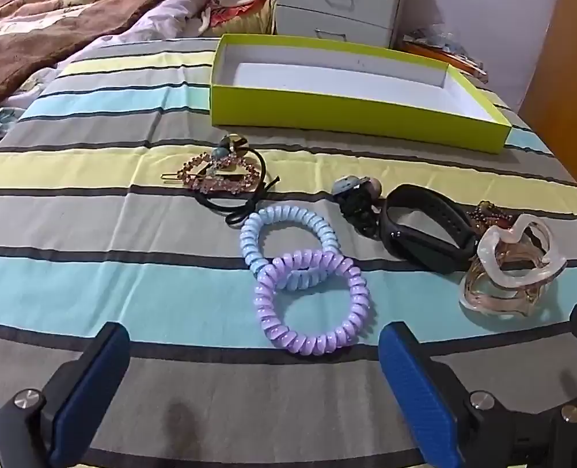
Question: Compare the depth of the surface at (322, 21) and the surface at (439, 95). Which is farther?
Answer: the surface at (322, 21)

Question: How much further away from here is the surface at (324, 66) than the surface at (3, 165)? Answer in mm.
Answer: 163 mm

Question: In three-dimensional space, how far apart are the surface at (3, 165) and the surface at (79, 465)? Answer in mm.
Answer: 230 mm

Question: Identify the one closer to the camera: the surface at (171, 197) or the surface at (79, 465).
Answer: the surface at (79, 465)

